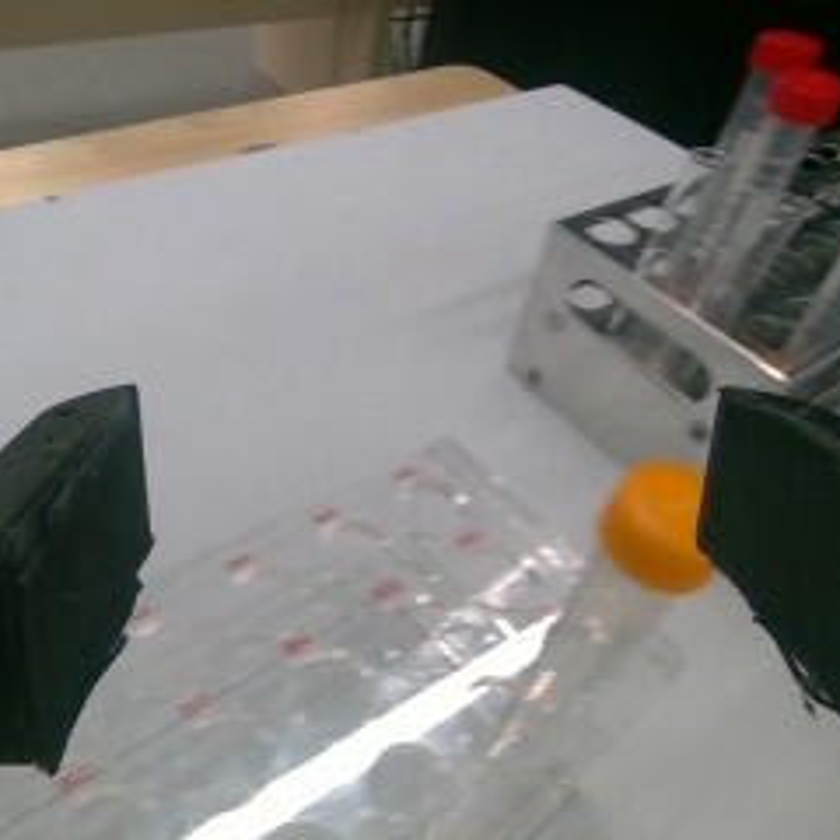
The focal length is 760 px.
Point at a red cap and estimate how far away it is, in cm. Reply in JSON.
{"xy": [806, 96], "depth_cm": 24.6}
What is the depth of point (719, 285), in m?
0.263
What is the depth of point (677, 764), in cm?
22.0
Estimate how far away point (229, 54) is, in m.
2.378
